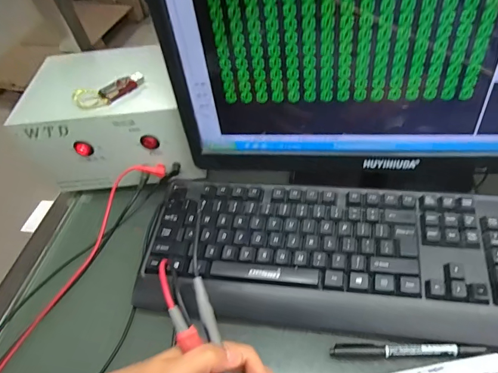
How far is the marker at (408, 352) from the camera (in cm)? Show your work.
Edges: (329, 351), (488, 351)
Actual size across the view ≈ 14.8 cm
Size in pixels = 488 − 329 = 159 px
Focal length ≈ 360 px
Distance from the camera = focal length × actual size / size in pixels = 360 × 14.8 / 159 = 33.5 cm
